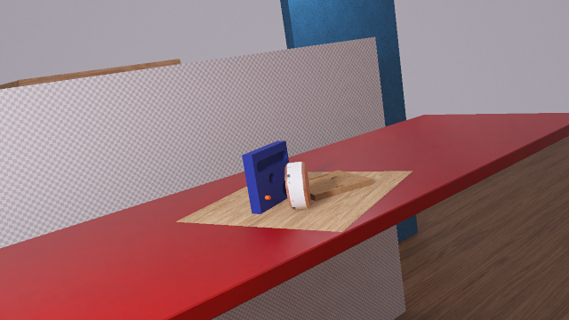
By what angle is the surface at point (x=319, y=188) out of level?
0°
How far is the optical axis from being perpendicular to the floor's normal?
11°
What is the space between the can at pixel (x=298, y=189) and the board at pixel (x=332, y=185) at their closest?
1.1 cm
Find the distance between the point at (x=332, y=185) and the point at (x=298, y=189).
14.6 cm
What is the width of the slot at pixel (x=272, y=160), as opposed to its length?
2.1 cm
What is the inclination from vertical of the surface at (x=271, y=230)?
89°
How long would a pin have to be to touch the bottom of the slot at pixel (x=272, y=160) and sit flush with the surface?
1.3 cm
